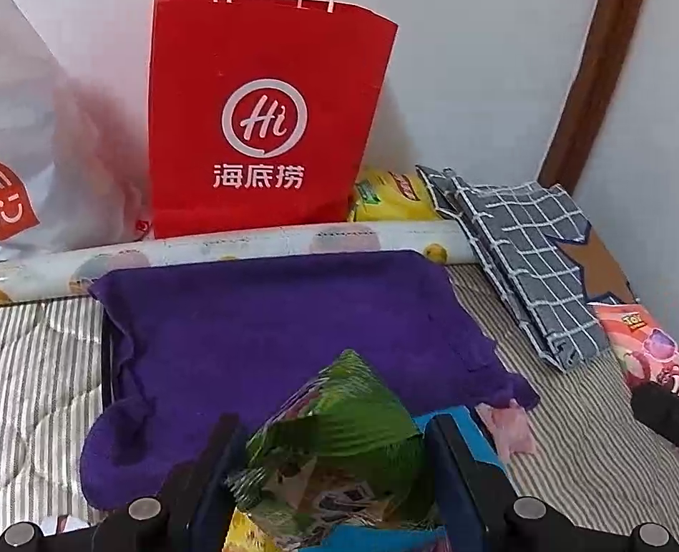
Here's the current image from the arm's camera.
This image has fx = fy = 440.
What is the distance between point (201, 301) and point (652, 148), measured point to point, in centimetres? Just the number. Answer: 69.7
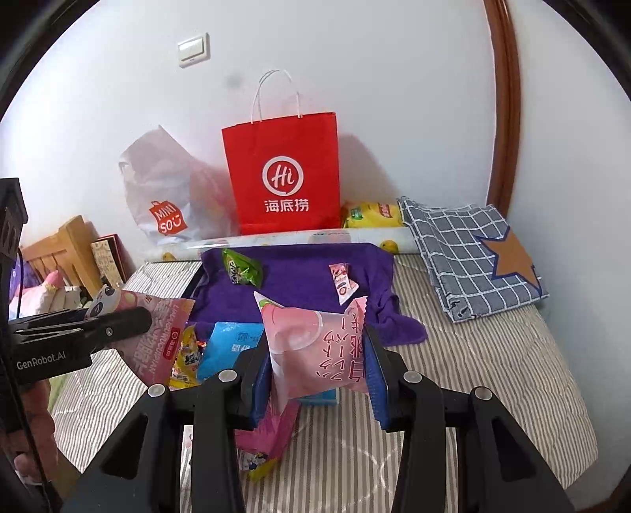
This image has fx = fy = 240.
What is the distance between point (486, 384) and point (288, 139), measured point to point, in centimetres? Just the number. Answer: 50.5
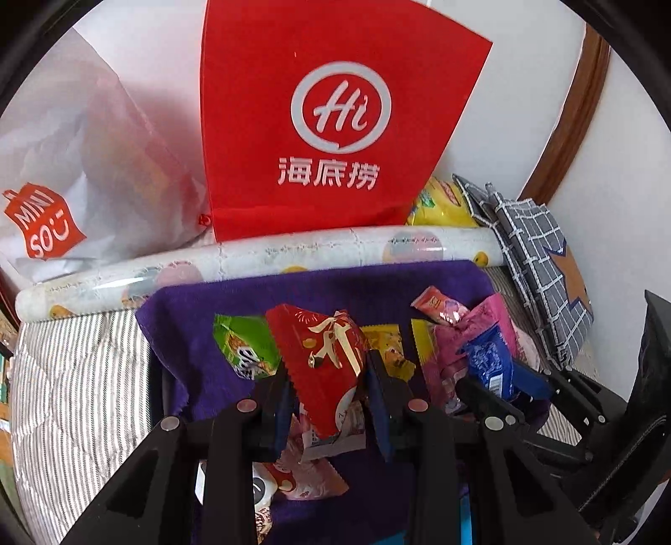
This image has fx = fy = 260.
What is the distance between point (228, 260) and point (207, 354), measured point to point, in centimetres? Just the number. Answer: 7.6
